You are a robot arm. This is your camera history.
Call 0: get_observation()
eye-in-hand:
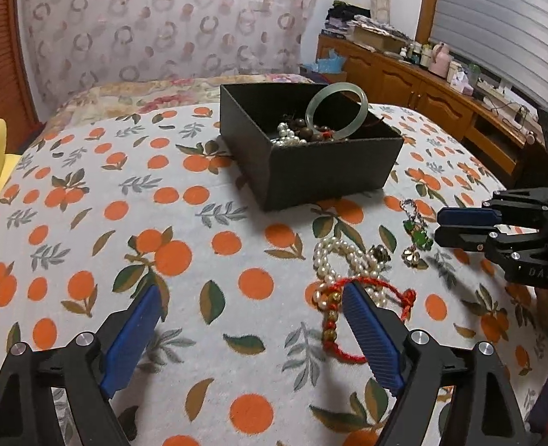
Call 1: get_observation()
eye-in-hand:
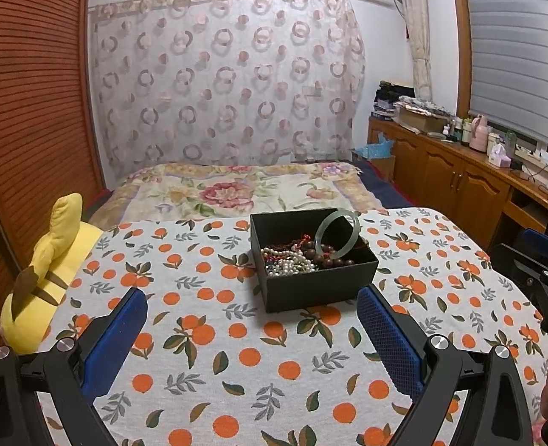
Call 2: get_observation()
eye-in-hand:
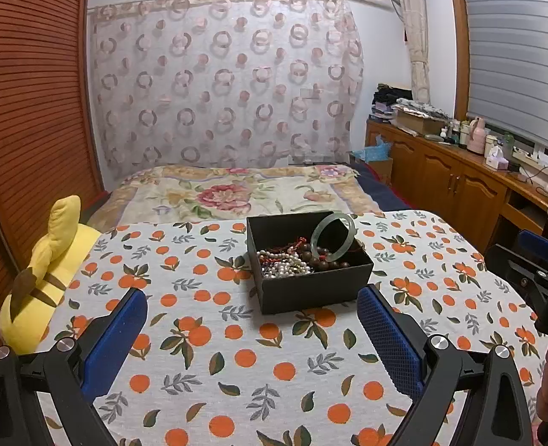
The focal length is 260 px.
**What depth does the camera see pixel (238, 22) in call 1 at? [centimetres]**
160.4

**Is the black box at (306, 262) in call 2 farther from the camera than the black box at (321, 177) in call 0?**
Yes.

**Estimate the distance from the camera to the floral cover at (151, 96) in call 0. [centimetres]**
102.6

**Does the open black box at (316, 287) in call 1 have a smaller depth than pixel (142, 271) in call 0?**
No.

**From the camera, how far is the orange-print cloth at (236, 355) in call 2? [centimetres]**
23.4

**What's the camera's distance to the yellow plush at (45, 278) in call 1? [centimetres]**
37.9

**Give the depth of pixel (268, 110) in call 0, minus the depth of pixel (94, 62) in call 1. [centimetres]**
-120.3

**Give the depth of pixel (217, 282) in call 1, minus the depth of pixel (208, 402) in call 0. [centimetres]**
21.6

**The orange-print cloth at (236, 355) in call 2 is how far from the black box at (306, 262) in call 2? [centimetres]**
15.6

